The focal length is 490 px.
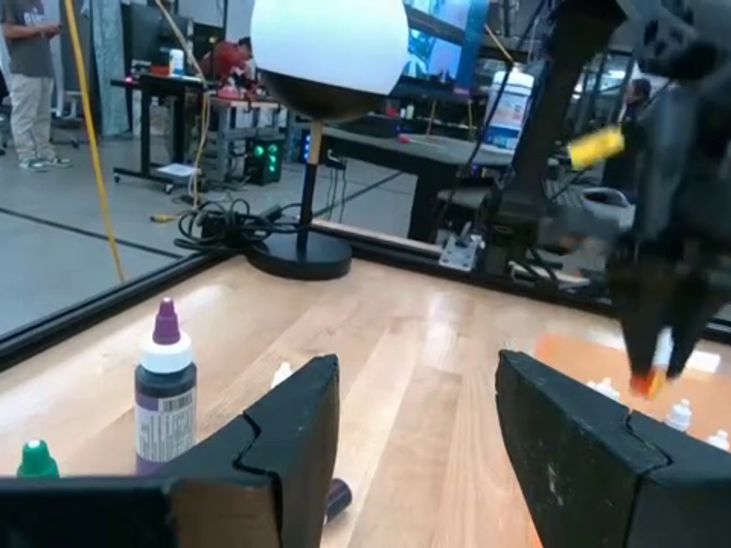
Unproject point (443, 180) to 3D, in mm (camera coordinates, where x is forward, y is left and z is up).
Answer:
(1153, -183, 218)

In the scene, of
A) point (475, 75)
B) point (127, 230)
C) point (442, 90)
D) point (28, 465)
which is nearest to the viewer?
point (28, 465)

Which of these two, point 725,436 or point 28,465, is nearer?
point 28,465

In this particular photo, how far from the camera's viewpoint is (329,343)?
51.4 cm

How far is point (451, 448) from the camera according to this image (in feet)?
1.247

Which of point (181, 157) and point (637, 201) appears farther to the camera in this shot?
point (181, 157)

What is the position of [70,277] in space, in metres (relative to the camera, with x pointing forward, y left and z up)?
(2.592, 1.553, -0.020)

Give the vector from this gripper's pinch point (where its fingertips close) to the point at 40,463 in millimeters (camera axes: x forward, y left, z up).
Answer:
(53, 119, -43)

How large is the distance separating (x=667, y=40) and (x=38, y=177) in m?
5.154

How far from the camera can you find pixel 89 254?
292.5 centimetres

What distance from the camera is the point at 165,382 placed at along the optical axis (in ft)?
0.906

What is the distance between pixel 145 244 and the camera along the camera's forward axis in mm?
3248

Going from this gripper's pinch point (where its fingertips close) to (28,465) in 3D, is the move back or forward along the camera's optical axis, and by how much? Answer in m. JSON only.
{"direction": "forward", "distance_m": 0.053}

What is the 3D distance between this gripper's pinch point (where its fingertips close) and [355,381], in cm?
35.0

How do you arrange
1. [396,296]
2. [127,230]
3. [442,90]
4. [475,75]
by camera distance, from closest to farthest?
[396,296] → [442,90] → [475,75] → [127,230]

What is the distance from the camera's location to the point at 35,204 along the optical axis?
142.75 inches

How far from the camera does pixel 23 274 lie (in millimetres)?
2523

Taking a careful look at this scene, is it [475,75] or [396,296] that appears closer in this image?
[396,296]

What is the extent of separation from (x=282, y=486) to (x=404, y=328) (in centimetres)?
51.5

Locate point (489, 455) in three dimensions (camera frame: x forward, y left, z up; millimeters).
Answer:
(379, -96, -141)

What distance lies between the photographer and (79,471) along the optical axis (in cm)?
30.5

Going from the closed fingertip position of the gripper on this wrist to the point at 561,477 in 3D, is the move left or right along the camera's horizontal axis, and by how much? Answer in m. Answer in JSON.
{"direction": "right", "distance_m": 0.020}

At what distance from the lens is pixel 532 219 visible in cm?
70.4

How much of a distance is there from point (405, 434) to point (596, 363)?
0.189 m

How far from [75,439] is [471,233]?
0.633m

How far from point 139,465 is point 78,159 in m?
5.807

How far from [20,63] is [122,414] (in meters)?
4.932
